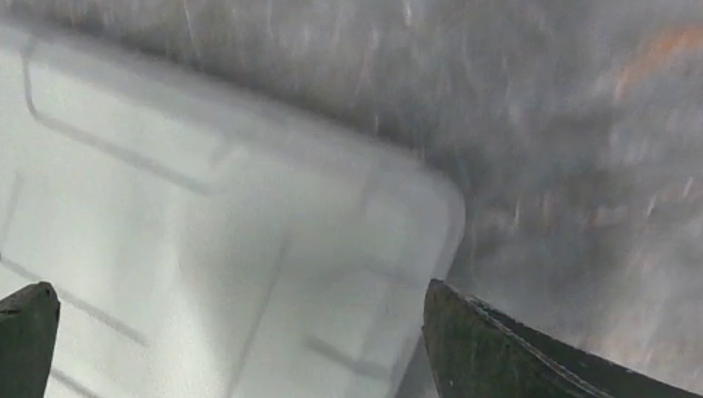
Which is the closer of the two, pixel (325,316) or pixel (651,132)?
Pixel (325,316).
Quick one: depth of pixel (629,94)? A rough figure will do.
20 centimetres.
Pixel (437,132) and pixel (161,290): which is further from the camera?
Pixel (437,132).
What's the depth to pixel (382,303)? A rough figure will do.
16 centimetres.
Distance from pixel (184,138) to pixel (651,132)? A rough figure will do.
13 centimetres.
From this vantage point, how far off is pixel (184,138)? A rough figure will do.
18 centimetres.
